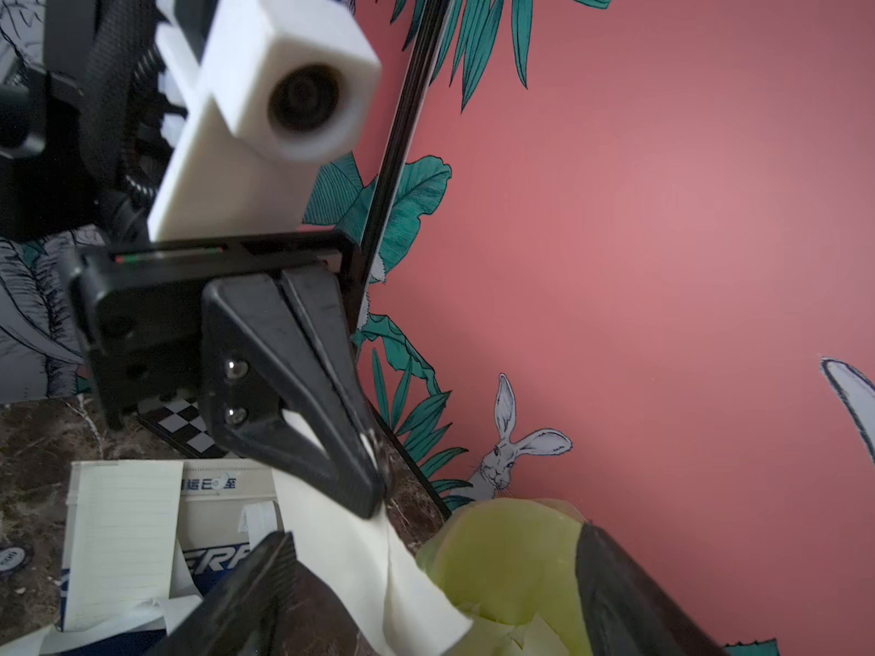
required lateral move for the thin white paper receipt strip at (129, 490): left
the thin white paper receipt strip at (129, 490) distance along gripper axis (cm): 15.6
